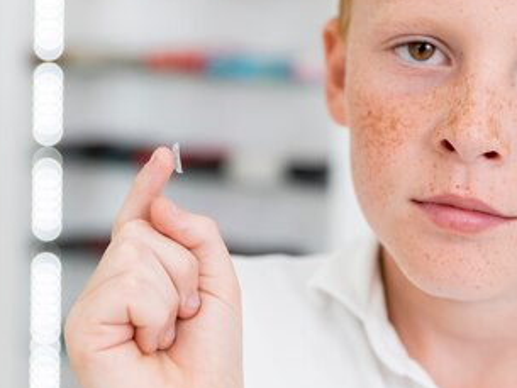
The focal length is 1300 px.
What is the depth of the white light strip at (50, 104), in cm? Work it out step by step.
Edges: (48, 62), (47, 146)
Real size: about 21.8 cm
Size in pixels = sqrt((48 - 47)^2 + (146 - 62)^2) = 84 px
Distance = focal length * real size / size in pixels = 1300 * 21.8 / 84 = 337.4 cm
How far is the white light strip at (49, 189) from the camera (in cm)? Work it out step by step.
Edges: (47, 148), (46, 242)
Real size: about 24.3 cm
Size in pixels = sqrt((47 - 46)^2 + (242 - 148)^2) = 94 px
Distance = focal length * real size / size in pixels = 1300 * 24.3 / 94 = 336.1 cm
